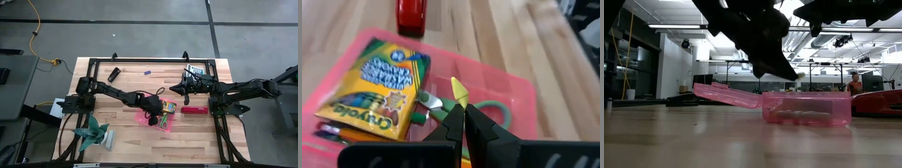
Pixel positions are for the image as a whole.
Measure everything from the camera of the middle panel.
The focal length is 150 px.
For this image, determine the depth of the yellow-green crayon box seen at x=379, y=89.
Roughly 15.6 centimeters.
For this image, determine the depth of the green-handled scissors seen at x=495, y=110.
Roughly 20.1 centimeters.
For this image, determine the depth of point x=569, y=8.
Roughly 34.5 centimeters.
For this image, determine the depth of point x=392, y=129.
Roughly 14.1 centimeters.
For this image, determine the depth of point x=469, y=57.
Roughly 23.1 centimeters.
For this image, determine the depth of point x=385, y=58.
Roughly 17.4 centimeters.
